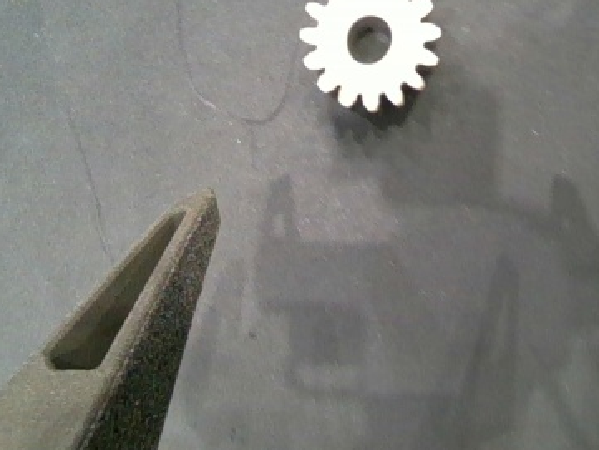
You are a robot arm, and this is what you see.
Operator: Has the point at (364, 266) got more than 0.4 metres of space between it and the camera? (yes/no)
Robot: No.
Operator: what is distance between the point at (272, 269) and the point at (62, 15)
Robot: I get 0.124 metres.
Operator: Determine whether the point at (306, 120) is located at a distance greater than 0.3 metres from the camera. (yes/no)
Robot: No.
